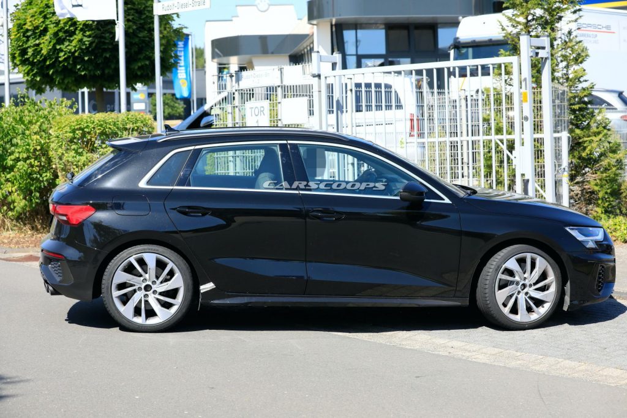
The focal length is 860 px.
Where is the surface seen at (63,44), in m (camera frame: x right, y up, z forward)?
(-5.61, 3.68, 19.17)

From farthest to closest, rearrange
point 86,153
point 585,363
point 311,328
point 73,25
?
point 73,25, point 86,153, point 311,328, point 585,363

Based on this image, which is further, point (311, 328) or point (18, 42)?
point (18, 42)

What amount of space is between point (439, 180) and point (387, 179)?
448 millimetres

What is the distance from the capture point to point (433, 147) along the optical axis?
11266mm

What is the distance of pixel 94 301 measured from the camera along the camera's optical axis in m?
8.13

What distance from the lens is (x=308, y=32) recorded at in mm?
40781

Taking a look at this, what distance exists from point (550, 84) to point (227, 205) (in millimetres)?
5269

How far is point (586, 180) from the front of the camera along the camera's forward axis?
491 inches

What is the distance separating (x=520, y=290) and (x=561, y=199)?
5.01 metres

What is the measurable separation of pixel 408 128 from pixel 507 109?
1.42 metres

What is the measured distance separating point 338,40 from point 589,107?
20.4m

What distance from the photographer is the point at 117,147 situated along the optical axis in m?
6.88

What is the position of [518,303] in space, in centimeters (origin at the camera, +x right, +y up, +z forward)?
(162, -75, 675)

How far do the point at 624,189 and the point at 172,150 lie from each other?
807 cm

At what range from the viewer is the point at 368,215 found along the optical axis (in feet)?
21.6

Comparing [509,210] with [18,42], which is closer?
[509,210]

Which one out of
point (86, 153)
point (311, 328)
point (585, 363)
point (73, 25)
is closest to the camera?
point (585, 363)

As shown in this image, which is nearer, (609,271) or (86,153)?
(609,271)

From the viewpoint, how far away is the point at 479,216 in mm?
6672

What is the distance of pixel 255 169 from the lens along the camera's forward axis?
22.2ft

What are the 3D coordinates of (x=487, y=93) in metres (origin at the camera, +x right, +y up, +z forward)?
(2.41, 1.60, 11.83)

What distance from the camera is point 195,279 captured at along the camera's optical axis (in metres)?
6.69
